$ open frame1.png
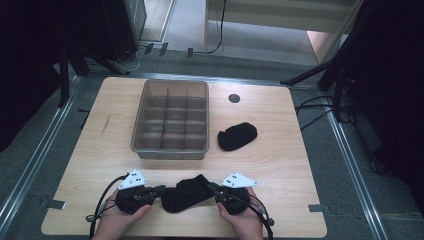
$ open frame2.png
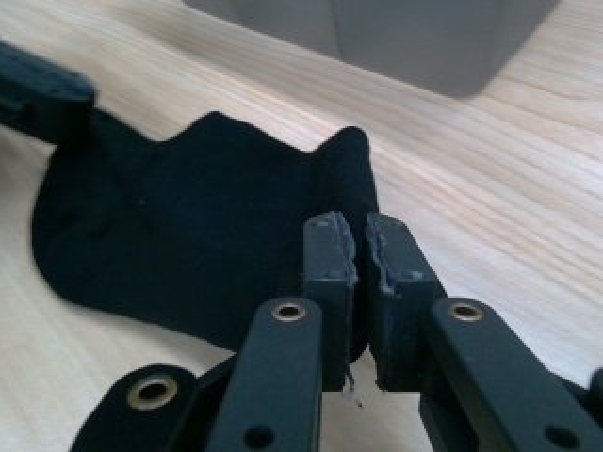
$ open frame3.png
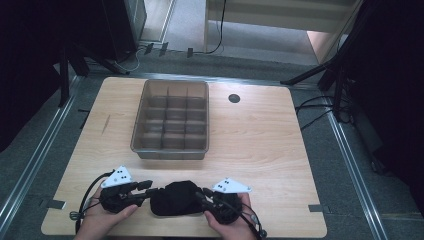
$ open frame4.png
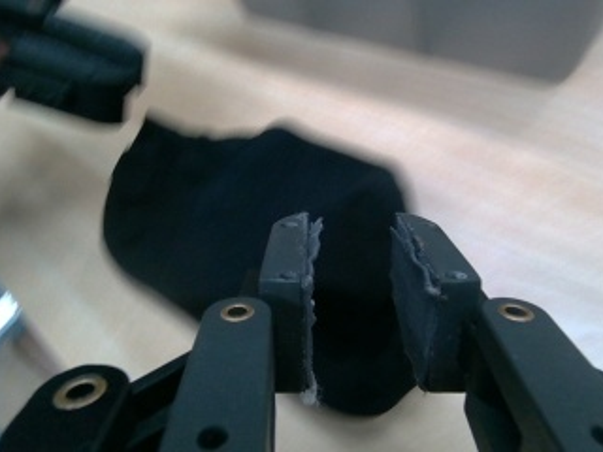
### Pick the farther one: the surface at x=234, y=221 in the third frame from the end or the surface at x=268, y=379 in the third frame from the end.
the surface at x=234, y=221 in the third frame from the end

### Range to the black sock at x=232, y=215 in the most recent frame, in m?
0.185 m

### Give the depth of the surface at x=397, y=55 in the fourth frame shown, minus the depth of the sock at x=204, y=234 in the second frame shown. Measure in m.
0.093 m

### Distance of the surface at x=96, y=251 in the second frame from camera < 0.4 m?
yes

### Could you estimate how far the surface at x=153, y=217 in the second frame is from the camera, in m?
0.144 m

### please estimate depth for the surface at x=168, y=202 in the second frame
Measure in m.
0.146 m

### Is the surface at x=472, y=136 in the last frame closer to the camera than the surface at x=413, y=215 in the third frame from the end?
no

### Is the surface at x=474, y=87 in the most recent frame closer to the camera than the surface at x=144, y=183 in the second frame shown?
no

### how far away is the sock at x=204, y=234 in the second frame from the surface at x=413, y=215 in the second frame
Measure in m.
0.076 m

